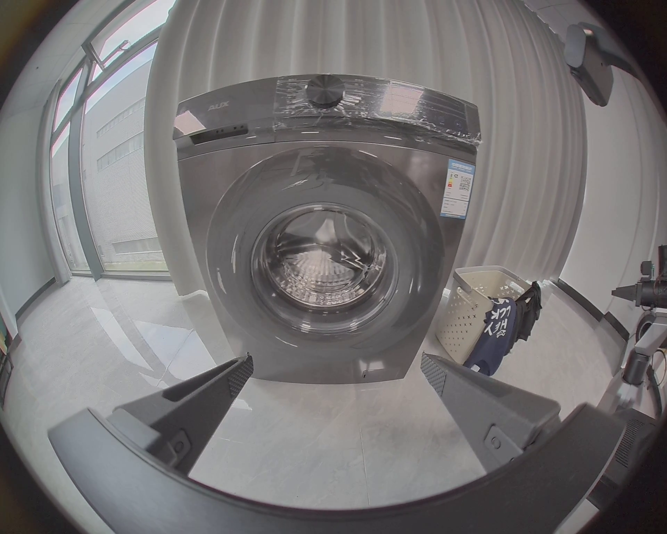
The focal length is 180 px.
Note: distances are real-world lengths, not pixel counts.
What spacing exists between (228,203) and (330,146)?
19.0cm

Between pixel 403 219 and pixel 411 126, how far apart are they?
0.162m

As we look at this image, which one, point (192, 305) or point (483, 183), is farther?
point (192, 305)

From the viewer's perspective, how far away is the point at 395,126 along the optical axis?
24.0cm

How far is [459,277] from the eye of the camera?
0.622 m

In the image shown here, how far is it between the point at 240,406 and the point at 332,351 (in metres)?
0.407

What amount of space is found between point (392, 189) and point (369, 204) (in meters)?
0.048

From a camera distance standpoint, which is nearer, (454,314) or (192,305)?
(454,314)

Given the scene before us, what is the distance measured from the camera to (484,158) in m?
0.713

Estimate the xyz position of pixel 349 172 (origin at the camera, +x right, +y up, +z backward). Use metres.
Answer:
(0.025, 0.150, -0.268)

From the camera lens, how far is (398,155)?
267 millimetres

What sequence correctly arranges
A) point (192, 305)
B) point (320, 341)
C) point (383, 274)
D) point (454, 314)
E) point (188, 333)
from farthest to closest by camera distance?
point (192, 305)
point (188, 333)
point (454, 314)
point (320, 341)
point (383, 274)

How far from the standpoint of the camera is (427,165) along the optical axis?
0.897 feet

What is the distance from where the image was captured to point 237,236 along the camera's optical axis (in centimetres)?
30.6

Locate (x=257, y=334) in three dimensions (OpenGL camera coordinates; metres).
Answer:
(-0.193, -0.171, -0.423)

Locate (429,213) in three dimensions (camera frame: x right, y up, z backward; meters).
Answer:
(0.179, 0.099, -0.308)

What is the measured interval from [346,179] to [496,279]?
3.111 ft

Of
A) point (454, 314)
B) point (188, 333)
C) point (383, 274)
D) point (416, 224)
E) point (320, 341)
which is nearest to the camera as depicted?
point (416, 224)

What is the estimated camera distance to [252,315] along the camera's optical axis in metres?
0.397

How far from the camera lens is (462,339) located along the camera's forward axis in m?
0.604

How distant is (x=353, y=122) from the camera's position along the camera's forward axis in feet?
0.786

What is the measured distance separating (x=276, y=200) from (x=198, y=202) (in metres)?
0.174
